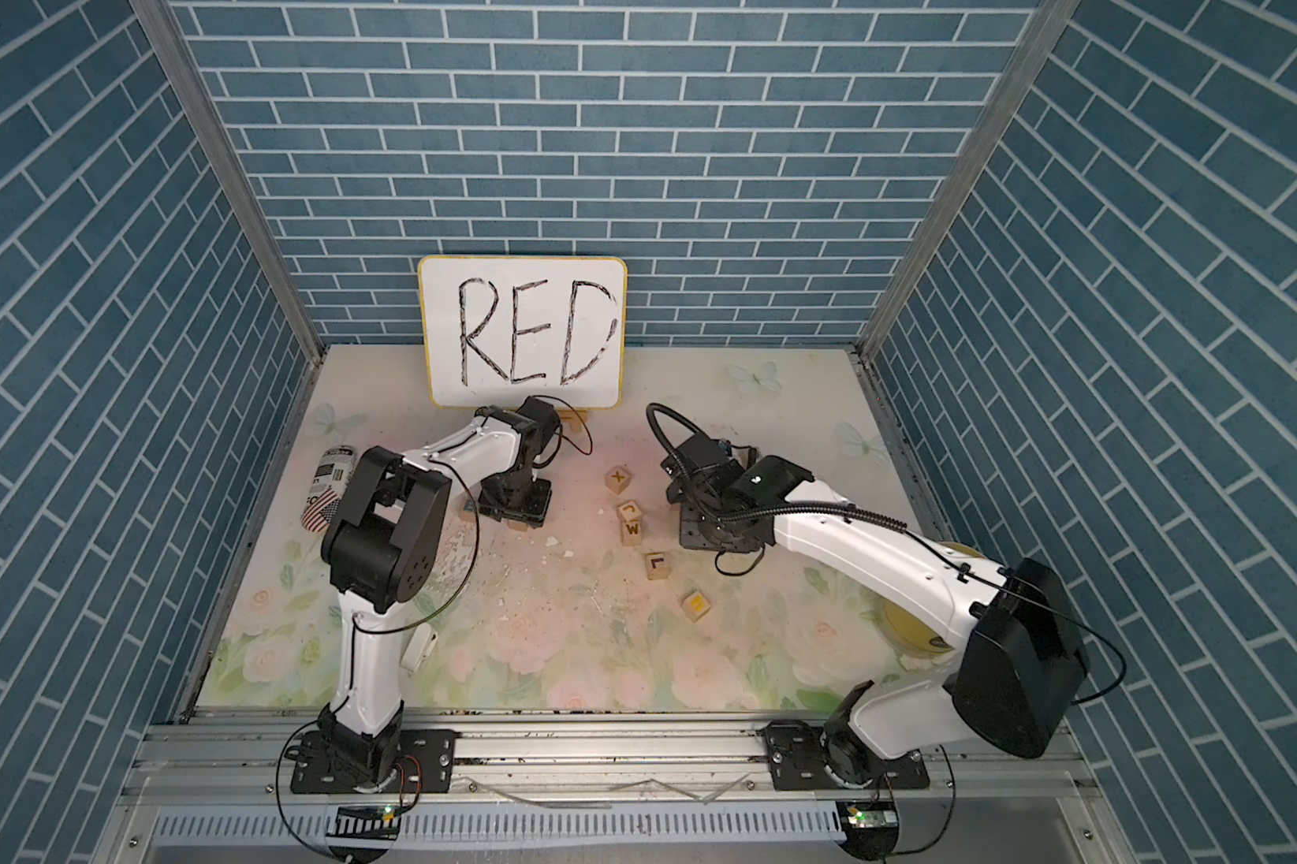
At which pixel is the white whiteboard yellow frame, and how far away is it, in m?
(501, 333), 1.011 m
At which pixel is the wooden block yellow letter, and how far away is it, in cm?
(696, 604), 86.0 cm
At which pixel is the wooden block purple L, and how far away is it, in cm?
(657, 565), 90.2 cm
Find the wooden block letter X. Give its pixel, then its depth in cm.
(616, 479), 99.8 cm
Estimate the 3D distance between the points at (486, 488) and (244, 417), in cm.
46.4
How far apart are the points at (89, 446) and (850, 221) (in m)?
1.19
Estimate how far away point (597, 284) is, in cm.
97.3
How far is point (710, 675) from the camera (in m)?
0.82
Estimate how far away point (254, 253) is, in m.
1.05
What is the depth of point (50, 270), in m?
0.63
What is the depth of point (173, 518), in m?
0.83
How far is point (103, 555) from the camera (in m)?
0.70
